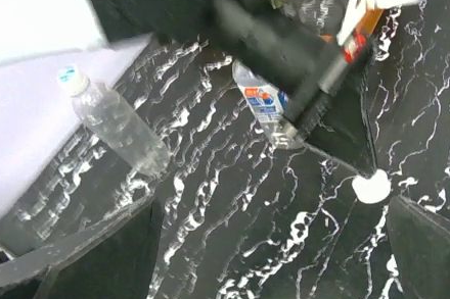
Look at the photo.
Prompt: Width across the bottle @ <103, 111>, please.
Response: About 0.06 m

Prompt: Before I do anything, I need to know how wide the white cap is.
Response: About 0.04 m

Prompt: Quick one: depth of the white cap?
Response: About 0.50 m

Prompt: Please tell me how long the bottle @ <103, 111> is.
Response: About 0.22 m

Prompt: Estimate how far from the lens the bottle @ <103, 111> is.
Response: About 0.55 m

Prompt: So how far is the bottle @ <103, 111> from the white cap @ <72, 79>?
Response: About 0.06 m

